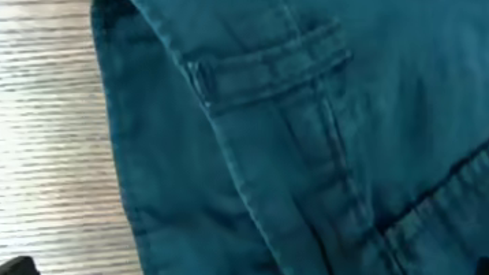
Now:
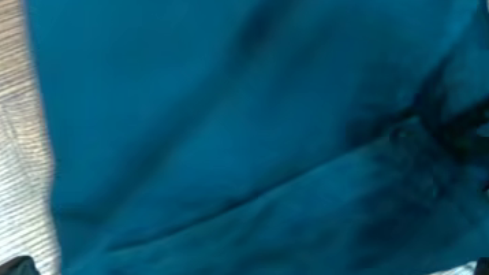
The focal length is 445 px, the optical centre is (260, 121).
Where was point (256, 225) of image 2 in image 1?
out of view
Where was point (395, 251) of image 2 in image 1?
out of view
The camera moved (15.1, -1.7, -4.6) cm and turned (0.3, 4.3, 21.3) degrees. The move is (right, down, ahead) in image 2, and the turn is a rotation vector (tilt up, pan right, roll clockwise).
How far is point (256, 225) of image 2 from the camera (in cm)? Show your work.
Match in image 1: out of view, so can't triangulate
Estimated depth ~ 24.8 cm
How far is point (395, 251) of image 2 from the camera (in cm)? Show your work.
Match in image 1: out of view, so can't triangulate
Estimated depth ~ 26.9 cm
